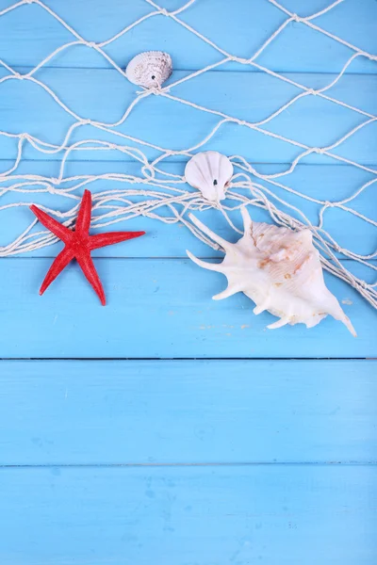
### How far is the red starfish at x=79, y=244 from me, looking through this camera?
58.7 centimetres

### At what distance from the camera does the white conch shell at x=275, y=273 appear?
58.3 centimetres

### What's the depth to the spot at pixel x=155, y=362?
60.3 centimetres

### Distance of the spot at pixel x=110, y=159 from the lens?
61.9 centimetres

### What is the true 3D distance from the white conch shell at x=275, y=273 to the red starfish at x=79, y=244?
15.1 centimetres

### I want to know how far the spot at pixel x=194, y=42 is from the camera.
63.3 centimetres

